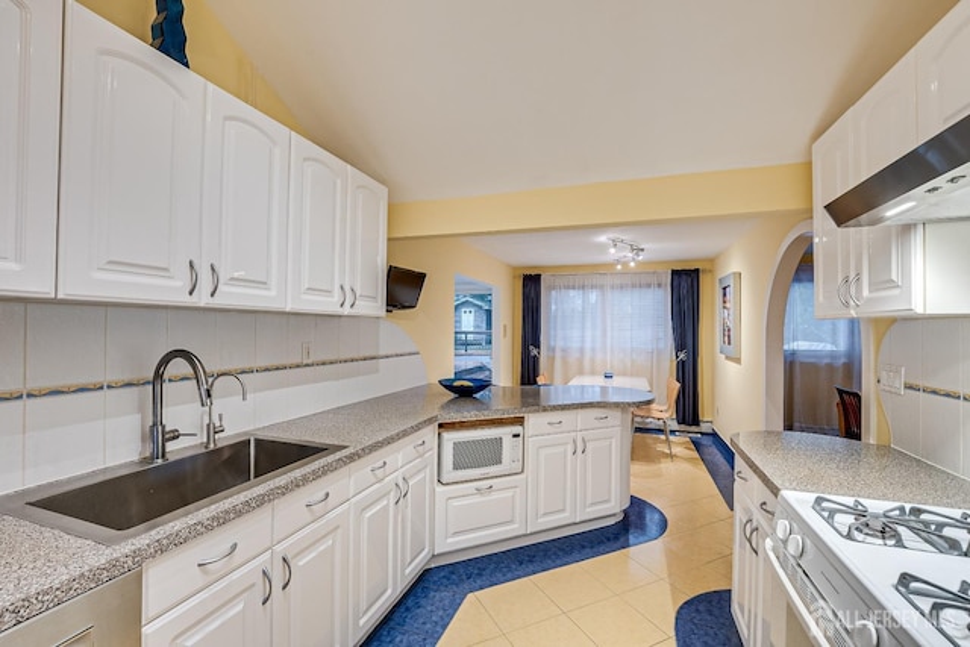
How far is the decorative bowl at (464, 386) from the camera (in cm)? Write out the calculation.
Opposite edges: (439, 383), (491, 383)
Physical size ≈ 35.2 cm
Size in the image = 491 - 439 = 52 px
Focal length ≈ 440 px
Depth = focal length · physical size / size in the image = 440 · 35.2 / 52 = 297.8 cm
